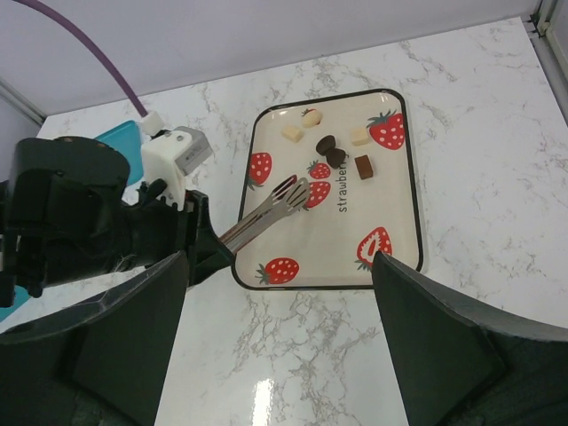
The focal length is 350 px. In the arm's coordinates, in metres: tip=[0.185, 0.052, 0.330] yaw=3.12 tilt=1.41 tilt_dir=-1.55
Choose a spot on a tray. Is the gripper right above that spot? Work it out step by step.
Tray: pixel (322, 248)
Going straight down, the gripper lands at: (361, 361)
Gap right in the picture ≈ -0.035 m
Gap up in the picture ≈ 0.153 m
Picture right, in the arm's axes = (cos(yaw), sin(yaw)) = (cos(3.12), sin(3.12)) = (-1.000, 0.022)
Picture up, in the arm's axes = (-sin(yaw), cos(yaw)) = (-0.022, -1.000)
Move = gap right × picture right + gap up × picture up = -0.035 × (-1.000, 0.022) + 0.153 × (-0.022, -1.000) = (0.032, -0.154) m
Goal = tip + move = (0.185, 0.052) + (0.032, -0.154) = (0.217, -0.102) m
Distance to move = √(0.032² + (-0.154)²) = 0.157 m
Lined up (within 0.02 m)? 0.157 ≥ 0.02, so no
